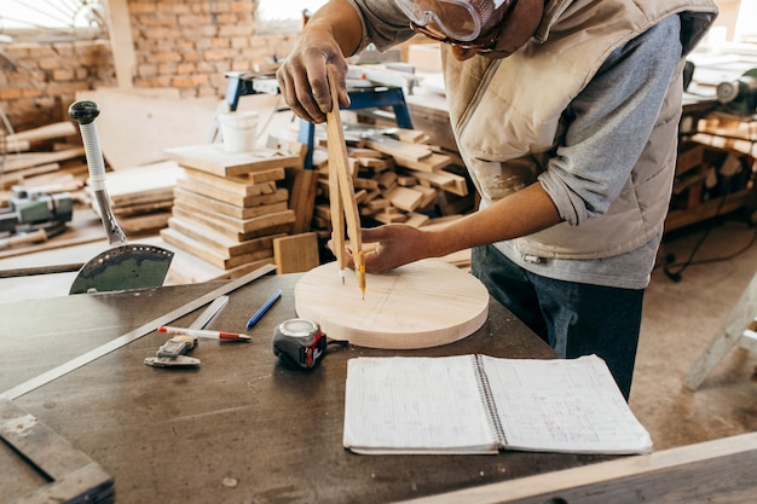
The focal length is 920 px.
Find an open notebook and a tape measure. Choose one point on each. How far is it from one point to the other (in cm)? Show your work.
Open notebook: at (486, 405), depth ≈ 124.5 cm
Tape measure: at (299, 343), depth ≈ 132.1 cm
Difference across the image ≈ 27.0 cm
Depth difference = 132.1 - 124.5 = 7.6 cm
Total distance = sqrt(difference across the image^2 + depth difference^2) = sqrt(27.0^2 + 7.6^2) = 28.0 cm
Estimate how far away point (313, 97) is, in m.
1.428
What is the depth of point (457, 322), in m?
1.407
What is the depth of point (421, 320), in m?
1.406
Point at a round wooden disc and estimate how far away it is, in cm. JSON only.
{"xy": [396, 306], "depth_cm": 144.6}
